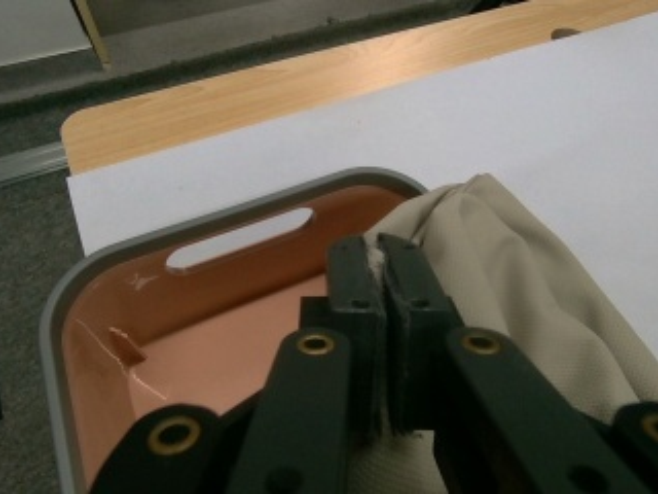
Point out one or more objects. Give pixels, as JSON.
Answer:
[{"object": "beige cloth", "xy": [545, 309]}]

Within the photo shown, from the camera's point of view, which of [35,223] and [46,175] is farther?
[46,175]

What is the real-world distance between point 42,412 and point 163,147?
68.3 centimetres

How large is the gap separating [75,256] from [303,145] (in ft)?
2.655

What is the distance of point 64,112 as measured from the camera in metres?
1.180

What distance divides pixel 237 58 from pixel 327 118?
112.1cm

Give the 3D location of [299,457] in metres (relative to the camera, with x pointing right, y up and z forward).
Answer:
(-0.003, -0.024, 0.050)

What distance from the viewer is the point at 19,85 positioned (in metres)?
1.182

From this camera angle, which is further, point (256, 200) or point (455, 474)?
point (256, 200)

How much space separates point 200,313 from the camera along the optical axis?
0.274m

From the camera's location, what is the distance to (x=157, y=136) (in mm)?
387

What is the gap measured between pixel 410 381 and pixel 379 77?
42.5 cm

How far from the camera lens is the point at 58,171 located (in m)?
1.081

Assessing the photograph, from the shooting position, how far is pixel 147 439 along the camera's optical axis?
56 mm

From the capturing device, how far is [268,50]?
140.1cm

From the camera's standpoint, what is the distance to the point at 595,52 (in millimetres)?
472

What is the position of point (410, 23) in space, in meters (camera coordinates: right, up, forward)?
(0.281, 0.774, 1.545)

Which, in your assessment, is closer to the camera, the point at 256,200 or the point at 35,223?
the point at 256,200
